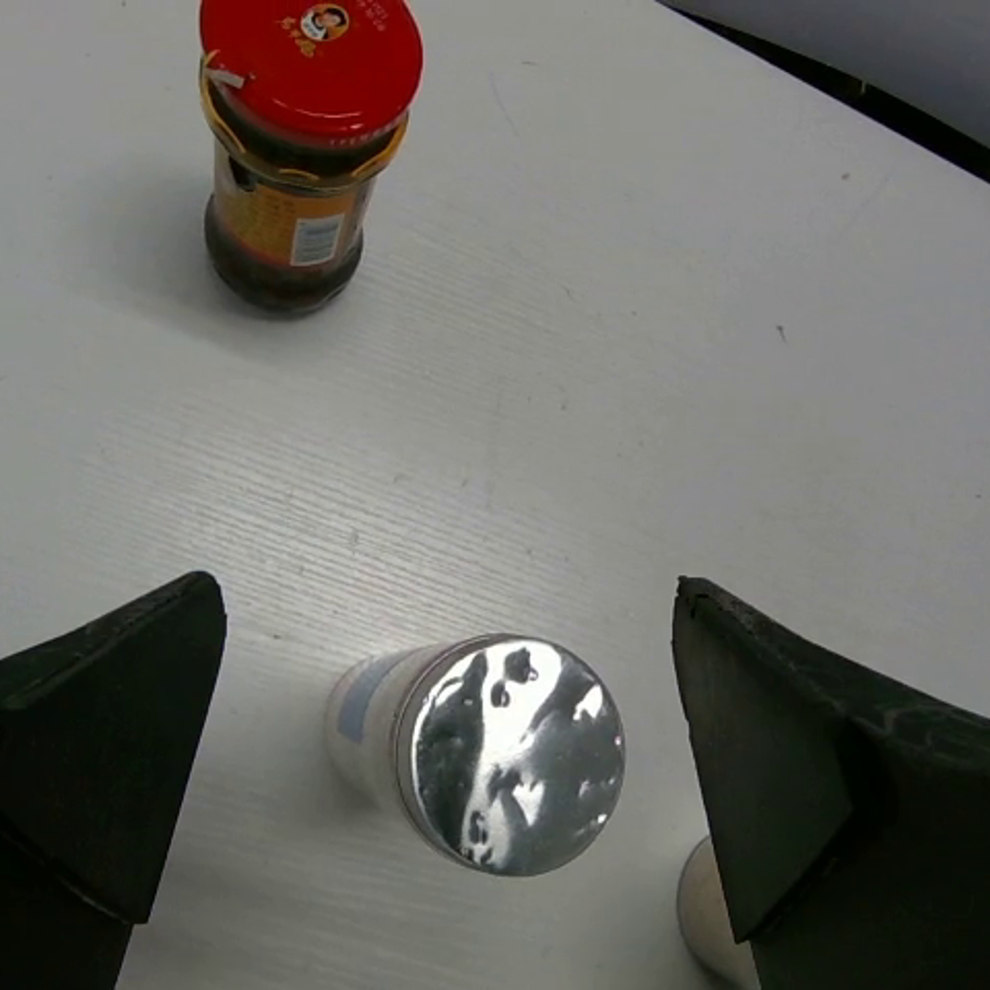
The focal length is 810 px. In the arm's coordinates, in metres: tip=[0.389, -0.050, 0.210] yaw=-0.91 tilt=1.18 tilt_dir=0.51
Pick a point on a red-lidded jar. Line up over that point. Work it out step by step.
Red-lidded jar: pixel (308, 83)
Spot straight below the gripper: (302, 663)
Error right in the picture ~ -0.026 m
Error up in the picture ~ 0.156 m
Picture right, in the arm's axes = (cos(yaw), sin(yaw)) = (cos(-0.91), sin(-0.91)) = (0.614, -0.790)
Picture up, in the arm's axes = (-sin(yaw), cos(yaw)) = (0.790, 0.614)
Move = error right * picture right + error up * picture up = -0.026 * (0.614, -0.790) + 0.156 * (0.790, 0.614) = (0.107, 0.116) m
New position = tip + move = (0.389, -0.050) + (0.107, 0.116) = (0.496, 0.066) m
Distance to move = sqrt(0.107**2 + 0.116**2) = 0.158 m
Lined up to begin with (within 0.02 m)? 0.158 >= 0.02, so no
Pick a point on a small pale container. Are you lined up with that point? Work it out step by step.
Small pale container: pixel (485, 737)
Spot straight below the gripper: (302, 663)
Error right in the picture ~ 0.025 m
Error up in the picture ~ -0.026 m
Picture right, in the arm's axes = (cos(yaw), sin(yaw)) = (cos(-0.91), sin(-0.91)) = (0.614, -0.790)
Picture up, in the arm's axes = (-sin(yaw), cos(yaw)) = (0.790, 0.614)
Move = error right * picture right + error up * picture up = 0.025 * (0.614, -0.790) + (-0.026) * (0.790, 0.614) = (-0.005, -0.036) m
New position = tip + move = (0.389, -0.050) + (-0.005, -0.036) = (0.384, -0.086) m
Distance to move = sqrt((-0.005)**2 + (-0.036)**2) = 0.036 m
Lined up (within 0.02 m)? 0.036 >= 0.02, so no
